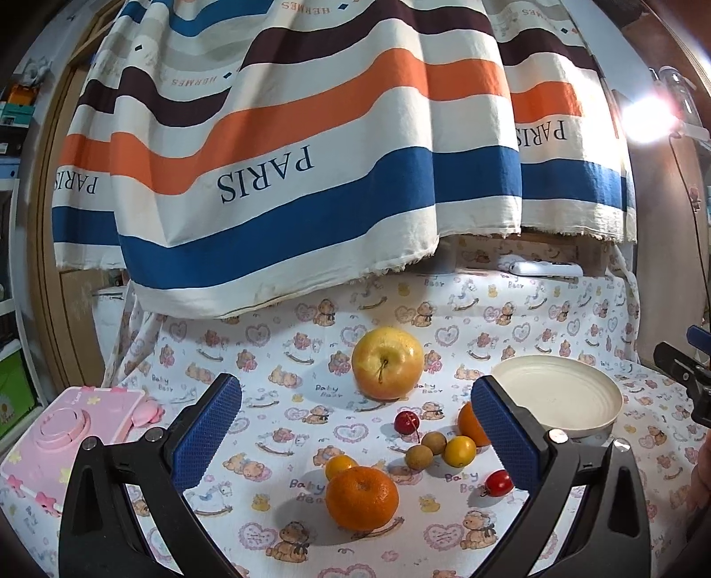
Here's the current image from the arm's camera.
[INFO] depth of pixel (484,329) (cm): 37.1
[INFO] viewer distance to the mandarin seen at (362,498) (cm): 14.0
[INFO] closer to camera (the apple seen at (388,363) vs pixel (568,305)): apple seen at (388,363)
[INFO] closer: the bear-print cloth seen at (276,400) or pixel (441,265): bear-print cloth seen at (276,400)
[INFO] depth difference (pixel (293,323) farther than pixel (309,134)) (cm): 7.1
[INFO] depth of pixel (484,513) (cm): 14.1
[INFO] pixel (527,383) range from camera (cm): 30.9
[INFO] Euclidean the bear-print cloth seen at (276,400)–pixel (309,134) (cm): 33.5
